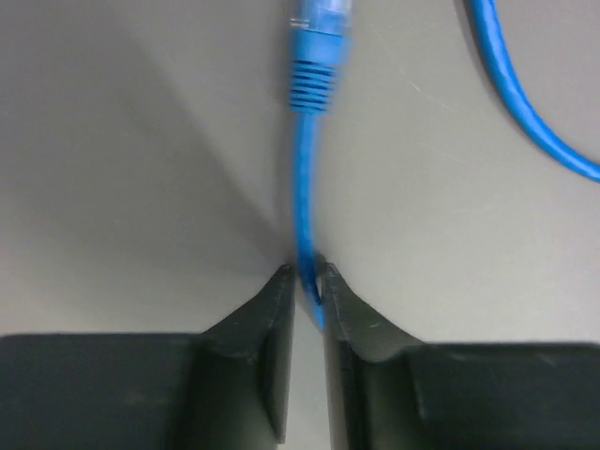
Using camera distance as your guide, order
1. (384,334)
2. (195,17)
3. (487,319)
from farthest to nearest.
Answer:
(487,319), (195,17), (384,334)

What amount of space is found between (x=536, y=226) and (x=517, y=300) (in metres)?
0.042

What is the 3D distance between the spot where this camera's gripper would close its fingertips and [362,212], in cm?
3.3

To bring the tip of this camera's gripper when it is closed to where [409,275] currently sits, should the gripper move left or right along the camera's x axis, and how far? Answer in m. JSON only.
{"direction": "right", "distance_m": 0.044}

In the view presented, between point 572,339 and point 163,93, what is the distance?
22.4 centimetres

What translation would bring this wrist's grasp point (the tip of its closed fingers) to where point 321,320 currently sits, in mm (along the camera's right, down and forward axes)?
(6, 23, 14)

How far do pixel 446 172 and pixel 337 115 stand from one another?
0.047m

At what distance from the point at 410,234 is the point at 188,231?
87mm

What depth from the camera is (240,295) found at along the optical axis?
156 mm

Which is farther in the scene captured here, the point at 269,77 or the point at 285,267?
the point at 285,267

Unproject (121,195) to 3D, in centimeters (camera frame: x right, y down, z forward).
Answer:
(-6.5, -1.1, 12.8)

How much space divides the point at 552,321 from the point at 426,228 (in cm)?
9.6

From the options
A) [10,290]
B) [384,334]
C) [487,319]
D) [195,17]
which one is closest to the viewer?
[384,334]

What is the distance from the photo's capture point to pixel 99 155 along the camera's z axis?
0.394 feet

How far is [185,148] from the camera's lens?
12.1cm

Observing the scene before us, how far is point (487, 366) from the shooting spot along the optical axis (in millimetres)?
32

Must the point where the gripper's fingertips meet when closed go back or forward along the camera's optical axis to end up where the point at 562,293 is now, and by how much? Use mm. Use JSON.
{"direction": "forward", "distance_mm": 23}

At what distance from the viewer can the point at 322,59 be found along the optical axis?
10.5 cm

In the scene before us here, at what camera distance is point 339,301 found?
10.2 cm

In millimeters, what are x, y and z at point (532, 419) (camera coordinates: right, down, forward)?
(18, 16, 29)

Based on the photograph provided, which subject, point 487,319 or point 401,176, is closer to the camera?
point 401,176

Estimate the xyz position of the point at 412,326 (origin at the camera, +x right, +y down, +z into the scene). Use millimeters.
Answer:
(52, 48, 175)

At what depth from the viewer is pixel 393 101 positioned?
119 millimetres

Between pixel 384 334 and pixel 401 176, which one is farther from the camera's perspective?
pixel 401 176

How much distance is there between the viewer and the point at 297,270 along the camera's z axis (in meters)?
0.151

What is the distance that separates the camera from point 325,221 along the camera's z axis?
141 mm

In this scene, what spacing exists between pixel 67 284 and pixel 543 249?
20.0 cm
